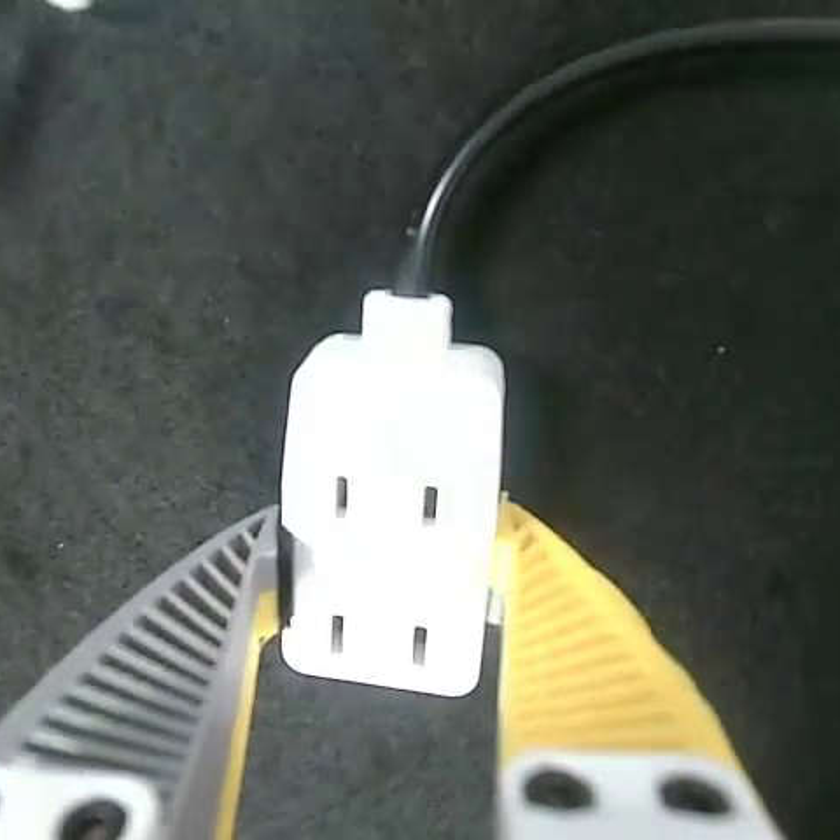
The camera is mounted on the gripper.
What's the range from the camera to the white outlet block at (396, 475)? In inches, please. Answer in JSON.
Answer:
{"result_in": 4.2}
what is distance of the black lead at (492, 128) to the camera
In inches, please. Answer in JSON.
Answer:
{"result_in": 4.3}
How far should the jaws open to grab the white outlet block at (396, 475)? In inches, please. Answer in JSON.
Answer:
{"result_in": 1.2}
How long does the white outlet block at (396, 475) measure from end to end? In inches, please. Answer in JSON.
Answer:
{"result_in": 2.2}
